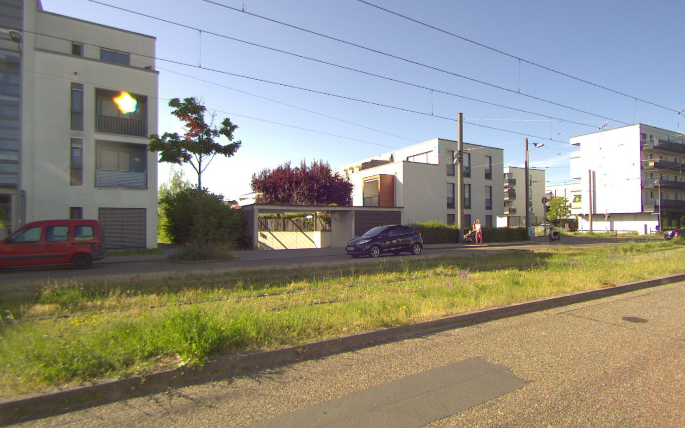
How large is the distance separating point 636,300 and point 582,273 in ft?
5.97

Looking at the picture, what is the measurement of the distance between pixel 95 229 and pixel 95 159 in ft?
31.2

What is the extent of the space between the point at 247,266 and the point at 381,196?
71.5 ft

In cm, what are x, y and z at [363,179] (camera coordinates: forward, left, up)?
(3521, -189, 301)

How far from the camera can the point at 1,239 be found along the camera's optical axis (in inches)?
515

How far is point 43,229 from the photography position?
13775 millimetres

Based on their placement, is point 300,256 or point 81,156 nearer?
point 300,256

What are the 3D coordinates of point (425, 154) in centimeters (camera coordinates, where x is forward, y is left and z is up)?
(3617, -791, 541)

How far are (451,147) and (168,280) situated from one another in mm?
31324

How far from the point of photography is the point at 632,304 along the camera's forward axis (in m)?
6.26

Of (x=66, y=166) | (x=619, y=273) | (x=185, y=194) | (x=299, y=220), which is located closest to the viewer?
(x=619, y=273)

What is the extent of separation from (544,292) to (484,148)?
34.6 metres

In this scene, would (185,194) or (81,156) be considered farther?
(185,194)

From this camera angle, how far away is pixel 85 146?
20.6m

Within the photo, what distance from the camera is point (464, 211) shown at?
3685cm

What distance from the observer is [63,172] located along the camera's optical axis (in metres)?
20.1

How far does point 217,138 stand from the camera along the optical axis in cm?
1742

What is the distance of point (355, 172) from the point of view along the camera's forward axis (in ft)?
129

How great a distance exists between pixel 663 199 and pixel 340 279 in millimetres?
75799

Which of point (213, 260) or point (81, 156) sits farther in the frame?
point (81, 156)

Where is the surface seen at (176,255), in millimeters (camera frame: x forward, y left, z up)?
(16280, 6911, -1651)

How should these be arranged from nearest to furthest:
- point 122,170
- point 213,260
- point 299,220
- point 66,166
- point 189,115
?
1. point 213,260
2. point 189,115
3. point 66,166
4. point 122,170
5. point 299,220

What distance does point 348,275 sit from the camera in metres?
10.1
